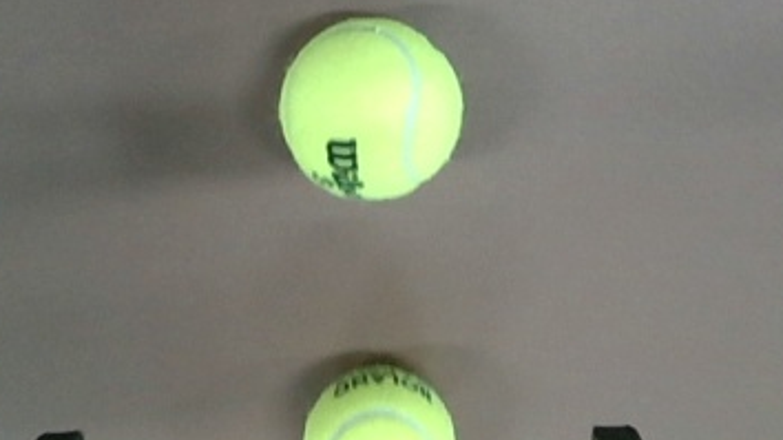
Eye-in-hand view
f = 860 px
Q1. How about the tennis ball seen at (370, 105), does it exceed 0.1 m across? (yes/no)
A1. no

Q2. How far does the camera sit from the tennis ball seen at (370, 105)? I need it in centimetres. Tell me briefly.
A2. The range from the camera to the tennis ball seen at (370, 105) is 29.2 cm.

